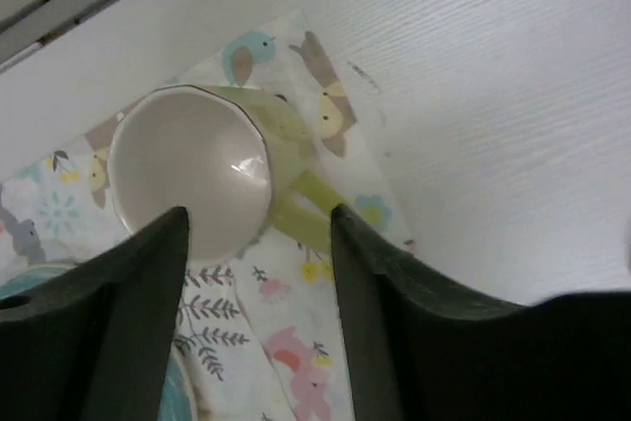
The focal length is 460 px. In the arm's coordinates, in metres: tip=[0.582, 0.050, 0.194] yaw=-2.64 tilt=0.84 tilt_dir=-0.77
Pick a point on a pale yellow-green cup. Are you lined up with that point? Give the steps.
Pale yellow-green cup: at (224, 154)
Where the gripper would land if lowered vertically: (344, 166)
Offset right in the image ≈ -0.036 m
Offset up in the image ≈ 0.016 m
Image right, in the arm's axes = (cos(yaw), sin(yaw)) = (cos(-2.64), sin(-2.64)) = (-0.877, -0.481)
Image up, in the arm's axes = (-sin(yaw), cos(yaw)) = (0.481, -0.877)
Move = offset right × image right + offset up × image up = -0.036 × (-0.877, -0.481) + 0.016 × (0.481, -0.877) = (0.039, 0.003) m
New position = tip + move = (0.582, 0.050) + (0.039, 0.003) = (0.621, 0.053) m
Length of the move = √(0.039² + 0.003²) = 0.039 m
Lined up (within 0.02 m)? 0.039 ≥ 0.02, so no
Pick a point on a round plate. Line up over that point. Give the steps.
Round plate: at (178, 400)
Where the gripper would land if lowered vertically: (344, 166)
Offset right in the image ≈ -0.123 m
Offset up in the image ≈ -0.176 m
Image right, in the arm's axes = (cos(yaw), sin(yaw)) = (cos(-2.64), sin(-2.64)) = (-0.877, -0.481)
Image up, in the arm's axes = (-sin(yaw), cos(yaw)) = (0.481, -0.877)
Move = offset right × image right + offset up × image up = -0.123 × (-0.877, -0.481) + (-0.176) × (0.481, -0.877) = (0.023, 0.214) m
New position = tip + move = (0.582, 0.050) + (0.023, 0.214) = (0.605, 0.264) m
Length of the move = √(0.023² + 0.214²) = 0.215 m
Lined up before the move (within 0.02 m)? 0.215 ≥ 0.02, so no
